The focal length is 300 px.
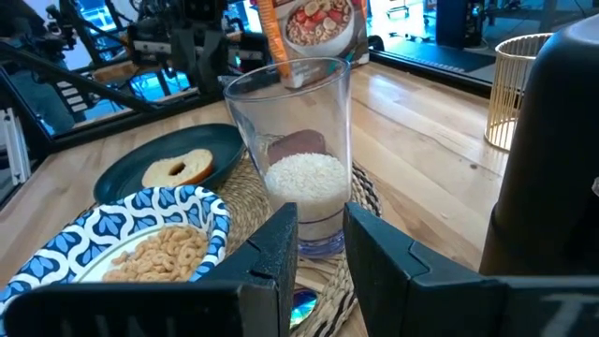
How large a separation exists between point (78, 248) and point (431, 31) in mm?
3370

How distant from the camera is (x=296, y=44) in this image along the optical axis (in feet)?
2.00

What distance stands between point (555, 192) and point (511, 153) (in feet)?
0.09

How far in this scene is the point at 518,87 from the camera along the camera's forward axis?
30.2cm

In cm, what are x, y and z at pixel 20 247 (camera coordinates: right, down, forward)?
(-33.5, 9.8, 36.4)

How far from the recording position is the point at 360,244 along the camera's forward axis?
0.09 metres

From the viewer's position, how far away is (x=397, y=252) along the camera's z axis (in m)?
0.07

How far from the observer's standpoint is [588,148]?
111 millimetres

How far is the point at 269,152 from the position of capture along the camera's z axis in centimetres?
21.2

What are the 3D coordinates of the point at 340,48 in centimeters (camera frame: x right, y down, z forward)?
(9.2, -25.2, 64.2)

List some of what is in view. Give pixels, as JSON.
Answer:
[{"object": "clear glass", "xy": [299, 151]}]

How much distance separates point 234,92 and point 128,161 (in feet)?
0.95

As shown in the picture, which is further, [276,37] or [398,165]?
[276,37]

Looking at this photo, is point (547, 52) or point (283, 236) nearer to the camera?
point (283, 236)

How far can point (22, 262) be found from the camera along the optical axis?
1.108 ft

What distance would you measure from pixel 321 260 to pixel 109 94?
60.2cm

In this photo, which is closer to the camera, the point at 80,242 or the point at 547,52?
the point at 547,52

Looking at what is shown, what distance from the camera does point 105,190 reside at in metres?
0.37
